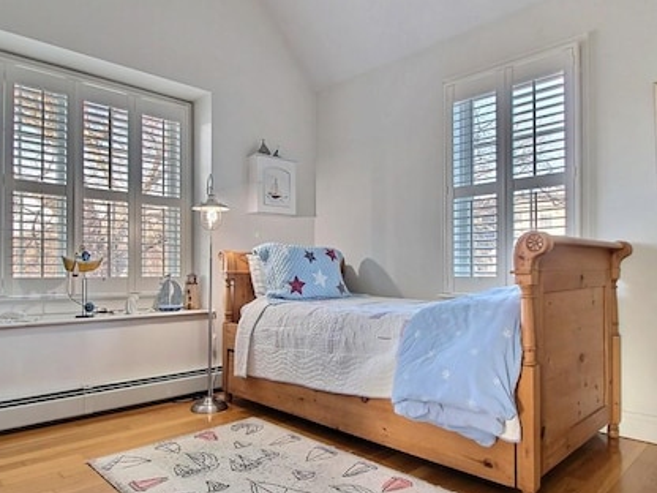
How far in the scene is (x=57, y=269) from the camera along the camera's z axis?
289 cm

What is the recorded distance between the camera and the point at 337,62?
12.6 feet

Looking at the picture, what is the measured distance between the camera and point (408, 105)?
11.3 ft

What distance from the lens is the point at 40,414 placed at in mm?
2473

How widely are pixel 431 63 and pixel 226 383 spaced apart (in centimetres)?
256

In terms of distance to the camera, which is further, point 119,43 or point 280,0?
point 280,0

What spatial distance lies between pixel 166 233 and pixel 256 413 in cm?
146

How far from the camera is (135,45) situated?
3097mm

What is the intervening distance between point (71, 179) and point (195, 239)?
35.2 inches

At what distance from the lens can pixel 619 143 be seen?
8.04 ft

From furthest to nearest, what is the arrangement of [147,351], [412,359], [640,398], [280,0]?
[280,0], [147,351], [640,398], [412,359]

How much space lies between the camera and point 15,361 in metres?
2.44

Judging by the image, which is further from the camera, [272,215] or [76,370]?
[272,215]

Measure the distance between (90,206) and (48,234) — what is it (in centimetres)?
31

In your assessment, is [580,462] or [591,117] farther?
[591,117]

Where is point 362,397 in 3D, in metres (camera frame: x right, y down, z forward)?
(0.16, 0.70, 2.12)

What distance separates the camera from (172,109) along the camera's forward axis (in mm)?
3533

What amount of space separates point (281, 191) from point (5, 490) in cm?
258

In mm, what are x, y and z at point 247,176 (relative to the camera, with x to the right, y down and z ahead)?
(-618, -525, 3635)

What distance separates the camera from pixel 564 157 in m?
2.63

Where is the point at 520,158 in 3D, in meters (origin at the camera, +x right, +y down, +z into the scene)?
(1.12, -0.50, 2.80)

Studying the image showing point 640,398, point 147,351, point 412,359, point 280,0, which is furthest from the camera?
point 280,0

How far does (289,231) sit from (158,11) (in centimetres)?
175
